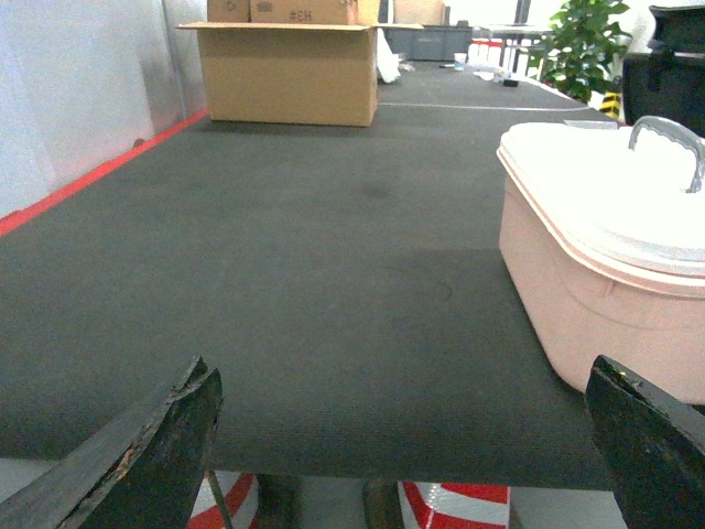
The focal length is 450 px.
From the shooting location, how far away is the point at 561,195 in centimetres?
35.7

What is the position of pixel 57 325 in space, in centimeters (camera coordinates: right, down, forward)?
(-31.2, 5.1, 45.6)

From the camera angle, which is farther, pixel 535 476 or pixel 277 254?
pixel 277 254

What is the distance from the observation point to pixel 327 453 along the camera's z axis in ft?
1.19

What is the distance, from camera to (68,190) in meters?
0.80

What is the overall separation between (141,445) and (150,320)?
1.442 ft

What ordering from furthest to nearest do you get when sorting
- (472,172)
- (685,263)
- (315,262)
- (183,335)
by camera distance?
(472,172), (315,262), (183,335), (685,263)

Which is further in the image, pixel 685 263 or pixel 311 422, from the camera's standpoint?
pixel 311 422

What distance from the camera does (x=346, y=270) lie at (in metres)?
0.56

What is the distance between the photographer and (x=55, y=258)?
0.58 metres

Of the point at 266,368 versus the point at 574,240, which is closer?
the point at 574,240

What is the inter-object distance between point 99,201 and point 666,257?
795mm

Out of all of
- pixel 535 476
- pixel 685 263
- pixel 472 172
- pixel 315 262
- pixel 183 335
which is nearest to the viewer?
pixel 685 263

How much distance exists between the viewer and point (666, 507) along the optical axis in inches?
3.04

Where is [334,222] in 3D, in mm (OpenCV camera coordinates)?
(-41, -83, 685)

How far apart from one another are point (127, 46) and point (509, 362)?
1.06 meters

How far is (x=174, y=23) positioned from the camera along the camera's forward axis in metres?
1.20

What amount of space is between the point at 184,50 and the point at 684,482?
4.868ft

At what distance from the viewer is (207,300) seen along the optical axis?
50.1 cm

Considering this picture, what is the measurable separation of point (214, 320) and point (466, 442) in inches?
10.98

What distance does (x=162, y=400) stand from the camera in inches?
3.18

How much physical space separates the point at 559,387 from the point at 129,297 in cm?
45.8

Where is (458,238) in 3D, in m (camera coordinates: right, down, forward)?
(0.140, -0.054, 0.640)
